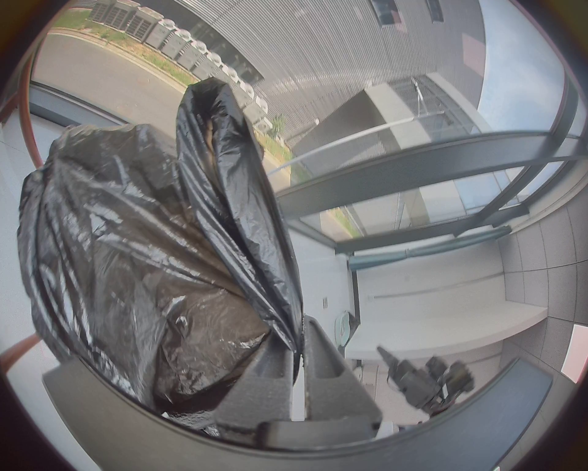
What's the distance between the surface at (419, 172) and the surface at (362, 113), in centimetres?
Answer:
About 33.6 centimetres.
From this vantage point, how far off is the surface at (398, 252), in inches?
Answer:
About 90.7 inches.
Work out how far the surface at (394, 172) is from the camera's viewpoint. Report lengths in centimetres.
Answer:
About 58.8 centimetres.
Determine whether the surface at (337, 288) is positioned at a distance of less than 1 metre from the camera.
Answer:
No.
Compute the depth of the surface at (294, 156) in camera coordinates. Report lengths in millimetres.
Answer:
About 662 millimetres.
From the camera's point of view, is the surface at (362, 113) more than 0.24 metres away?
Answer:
Yes.
